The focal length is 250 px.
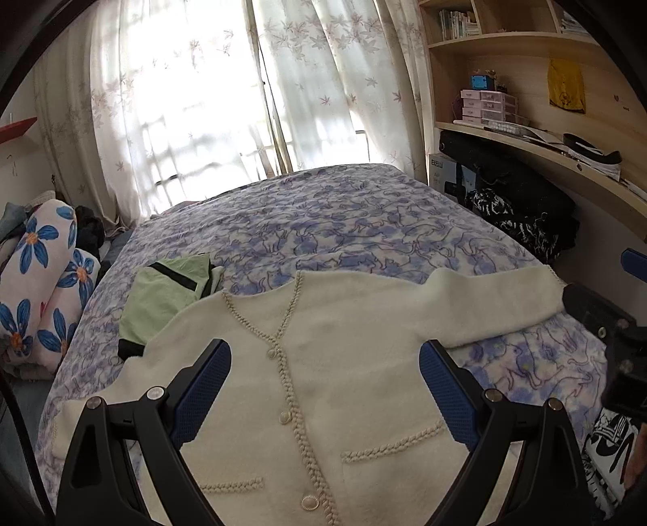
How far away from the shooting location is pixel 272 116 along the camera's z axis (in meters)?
1.092

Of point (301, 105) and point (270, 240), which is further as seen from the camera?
point (301, 105)

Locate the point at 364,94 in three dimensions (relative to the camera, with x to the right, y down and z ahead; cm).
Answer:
(23.2, -97.6, 107.0)

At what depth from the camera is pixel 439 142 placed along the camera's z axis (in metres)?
1.135

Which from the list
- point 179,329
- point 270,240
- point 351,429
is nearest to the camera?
point 351,429

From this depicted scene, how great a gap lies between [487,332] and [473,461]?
422 mm

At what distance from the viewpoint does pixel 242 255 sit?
2.316 feet

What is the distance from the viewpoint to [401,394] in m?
0.323

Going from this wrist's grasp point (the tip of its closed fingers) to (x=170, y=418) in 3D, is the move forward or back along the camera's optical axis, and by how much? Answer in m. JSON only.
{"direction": "back", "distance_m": 0.071}

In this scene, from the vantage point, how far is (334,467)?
0.801ft

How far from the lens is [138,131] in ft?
3.064

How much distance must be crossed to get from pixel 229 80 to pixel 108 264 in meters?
1.105

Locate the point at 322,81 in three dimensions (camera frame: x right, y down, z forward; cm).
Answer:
(0.5, -101.8, 102.0)

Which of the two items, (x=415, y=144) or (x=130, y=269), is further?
(x=415, y=144)

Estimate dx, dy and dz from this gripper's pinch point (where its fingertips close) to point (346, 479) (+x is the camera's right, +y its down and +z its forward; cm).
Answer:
(3.1, 21.6, 9.7)

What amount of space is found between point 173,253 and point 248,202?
410 mm

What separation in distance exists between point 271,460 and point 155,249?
910mm

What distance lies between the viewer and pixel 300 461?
0.257 metres

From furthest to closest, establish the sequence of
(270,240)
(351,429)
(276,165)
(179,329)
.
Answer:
(276,165) > (270,240) > (179,329) > (351,429)

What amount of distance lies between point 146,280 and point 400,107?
1354mm

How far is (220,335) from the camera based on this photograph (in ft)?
1.546

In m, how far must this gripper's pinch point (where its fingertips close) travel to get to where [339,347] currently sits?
0.299

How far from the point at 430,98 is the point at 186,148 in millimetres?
1381

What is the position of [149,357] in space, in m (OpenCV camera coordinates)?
(-0.377, 0.179, 0.426)

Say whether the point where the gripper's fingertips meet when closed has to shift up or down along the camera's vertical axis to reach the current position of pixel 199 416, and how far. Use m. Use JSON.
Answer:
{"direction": "down", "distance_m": 0.019}

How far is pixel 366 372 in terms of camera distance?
366 mm

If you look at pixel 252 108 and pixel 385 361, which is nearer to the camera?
pixel 385 361
